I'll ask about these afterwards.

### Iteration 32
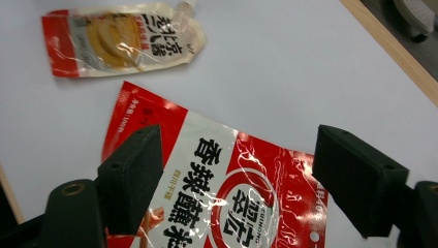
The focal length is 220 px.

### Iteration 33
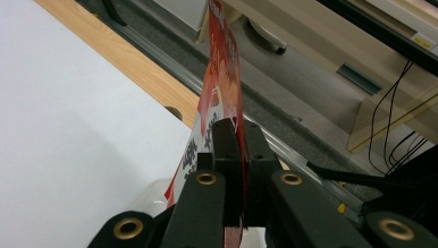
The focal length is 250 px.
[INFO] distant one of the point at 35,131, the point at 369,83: the point at 369,83
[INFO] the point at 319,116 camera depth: 156 cm
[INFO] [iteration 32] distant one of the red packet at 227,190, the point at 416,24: the point at 416,24
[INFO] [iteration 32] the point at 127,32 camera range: 23 cm
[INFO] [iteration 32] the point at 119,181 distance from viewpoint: 6 cm
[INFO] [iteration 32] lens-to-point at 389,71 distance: 34 cm
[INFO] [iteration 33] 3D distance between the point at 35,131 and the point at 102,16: 137 cm
